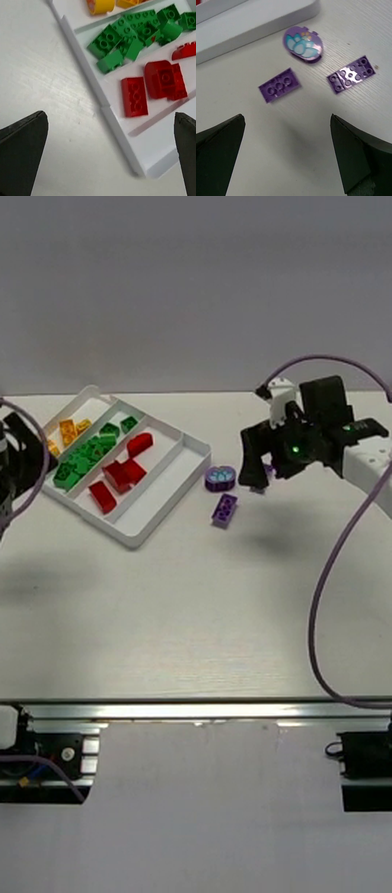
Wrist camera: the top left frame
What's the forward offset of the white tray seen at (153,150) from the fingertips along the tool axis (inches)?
I'd say 3.5 in.
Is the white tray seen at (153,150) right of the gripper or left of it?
Looks like right.
